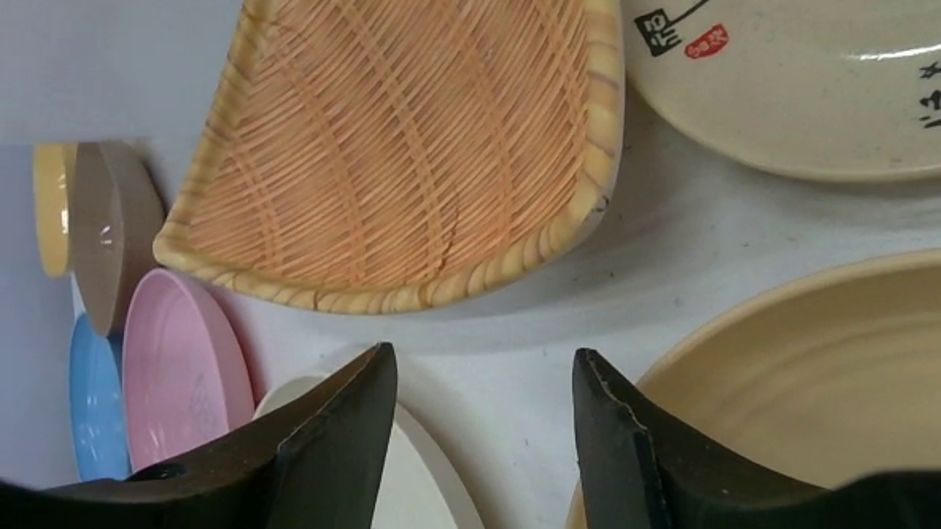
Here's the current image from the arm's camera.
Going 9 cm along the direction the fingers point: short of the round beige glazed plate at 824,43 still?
nope
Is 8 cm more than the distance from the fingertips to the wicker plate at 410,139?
nope
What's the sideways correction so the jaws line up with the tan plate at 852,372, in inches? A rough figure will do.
right: 3 in
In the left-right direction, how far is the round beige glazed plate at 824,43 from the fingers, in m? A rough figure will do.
right: 0.08 m
